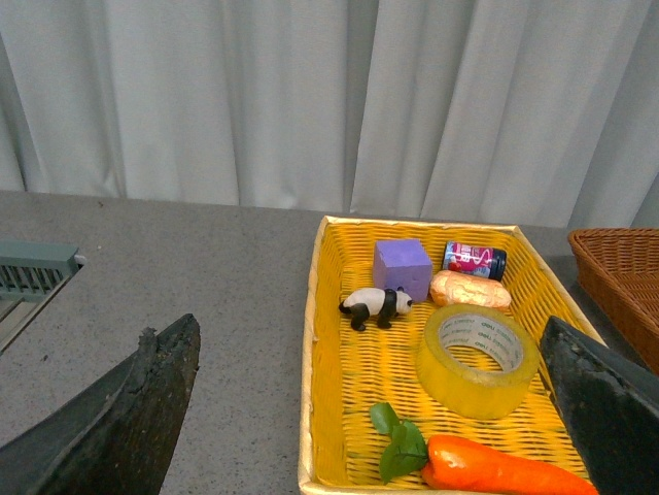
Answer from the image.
(1) If the tape were pushed directly toward the centre of the photo, which way would it move in the image, left or right?
[A] right [B] left
Solution: B
(2) To bring the tape within the gripper's grasp, should the gripper travel toward the camera image's right side?
[A] no [B] yes
Solution: B
